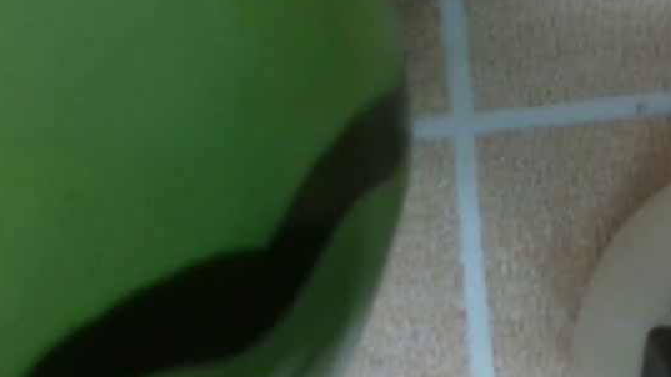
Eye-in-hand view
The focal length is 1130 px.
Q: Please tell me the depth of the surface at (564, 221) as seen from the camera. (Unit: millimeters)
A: 149 mm
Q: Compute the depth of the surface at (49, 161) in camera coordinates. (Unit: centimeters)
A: 6.5 cm
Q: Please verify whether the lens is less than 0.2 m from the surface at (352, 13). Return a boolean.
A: true
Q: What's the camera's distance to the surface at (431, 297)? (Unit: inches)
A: 5.9 in
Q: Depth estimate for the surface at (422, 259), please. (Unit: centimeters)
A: 14.8 cm
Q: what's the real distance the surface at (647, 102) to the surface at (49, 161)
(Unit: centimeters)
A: 10.0 cm
